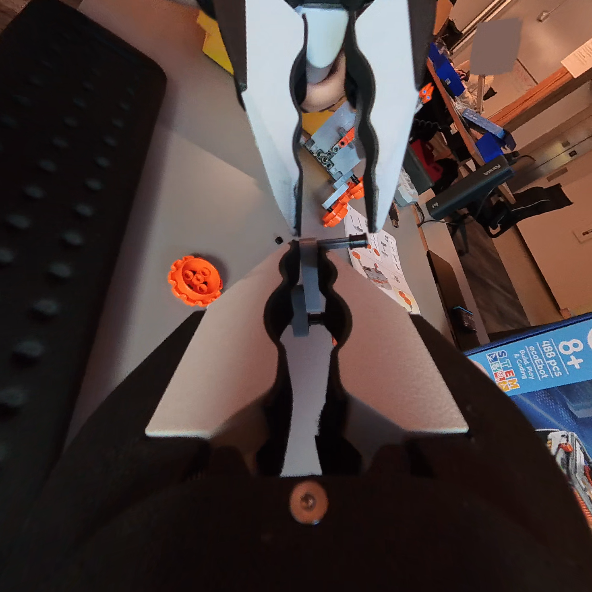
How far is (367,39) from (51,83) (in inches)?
8.41

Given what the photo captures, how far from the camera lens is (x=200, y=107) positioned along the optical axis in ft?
1.12

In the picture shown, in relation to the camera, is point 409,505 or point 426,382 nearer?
point 409,505

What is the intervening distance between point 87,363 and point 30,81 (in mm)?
186

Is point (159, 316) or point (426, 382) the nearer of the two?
point (426, 382)

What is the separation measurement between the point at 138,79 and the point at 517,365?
49.1 centimetres

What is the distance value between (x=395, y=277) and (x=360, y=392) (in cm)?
42.1

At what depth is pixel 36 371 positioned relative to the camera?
15.7cm

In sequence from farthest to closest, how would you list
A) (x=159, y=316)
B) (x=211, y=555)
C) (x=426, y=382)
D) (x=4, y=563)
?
1. (x=159, y=316)
2. (x=4, y=563)
3. (x=426, y=382)
4. (x=211, y=555)

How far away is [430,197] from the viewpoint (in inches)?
31.75

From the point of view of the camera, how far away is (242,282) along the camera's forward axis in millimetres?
109

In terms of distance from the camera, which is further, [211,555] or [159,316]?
[159,316]

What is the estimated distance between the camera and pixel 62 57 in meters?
0.23

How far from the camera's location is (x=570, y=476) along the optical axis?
318 millimetres

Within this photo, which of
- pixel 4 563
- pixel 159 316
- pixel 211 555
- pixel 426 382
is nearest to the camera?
pixel 211 555

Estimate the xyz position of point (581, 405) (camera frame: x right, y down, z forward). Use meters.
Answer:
(0.296, 0.111, 0.324)

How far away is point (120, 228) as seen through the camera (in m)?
0.21

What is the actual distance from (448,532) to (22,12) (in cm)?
36.7

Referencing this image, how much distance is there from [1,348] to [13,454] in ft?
0.15

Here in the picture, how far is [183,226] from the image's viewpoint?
0.27 metres

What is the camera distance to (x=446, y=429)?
0.07m

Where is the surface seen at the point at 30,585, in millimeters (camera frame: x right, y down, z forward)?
(-36, 40, 50)

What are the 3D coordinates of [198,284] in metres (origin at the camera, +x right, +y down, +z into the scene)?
(-0.070, -0.010, 0.244)
